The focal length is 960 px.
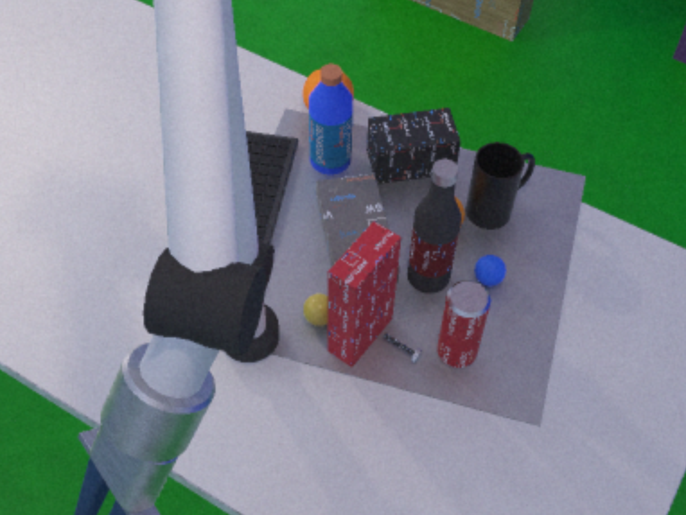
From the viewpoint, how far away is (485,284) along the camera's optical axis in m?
1.307

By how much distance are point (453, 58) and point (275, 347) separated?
150.4 cm

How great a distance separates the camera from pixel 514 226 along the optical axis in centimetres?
138.3

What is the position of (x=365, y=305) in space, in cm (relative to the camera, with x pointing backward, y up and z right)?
(-115.9, -5.8, 2.7)

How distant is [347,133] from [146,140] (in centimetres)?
32.3

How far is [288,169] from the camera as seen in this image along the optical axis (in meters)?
1.420

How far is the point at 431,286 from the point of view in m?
1.301

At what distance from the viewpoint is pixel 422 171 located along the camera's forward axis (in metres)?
1.418

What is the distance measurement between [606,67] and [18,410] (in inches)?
66.67

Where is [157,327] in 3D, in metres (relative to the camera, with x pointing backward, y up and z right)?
(-0.623, -0.045, -0.120)

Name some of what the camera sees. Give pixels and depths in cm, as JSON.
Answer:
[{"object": "can", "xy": [464, 323], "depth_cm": 115.7}, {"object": "mug", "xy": [491, 192], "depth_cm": 131.2}, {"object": "bottle", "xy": [435, 232], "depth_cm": 120.1}]

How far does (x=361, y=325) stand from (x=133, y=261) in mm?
360

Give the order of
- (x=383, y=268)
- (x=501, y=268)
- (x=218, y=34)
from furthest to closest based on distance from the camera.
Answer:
(x=501, y=268) > (x=383, y=268) > (x=218, y=34)

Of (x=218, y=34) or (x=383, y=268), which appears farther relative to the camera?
(x=383, y=268)

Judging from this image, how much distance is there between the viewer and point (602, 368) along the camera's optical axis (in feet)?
4.126

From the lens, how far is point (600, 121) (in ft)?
7.986

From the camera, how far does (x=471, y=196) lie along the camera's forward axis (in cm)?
135.2
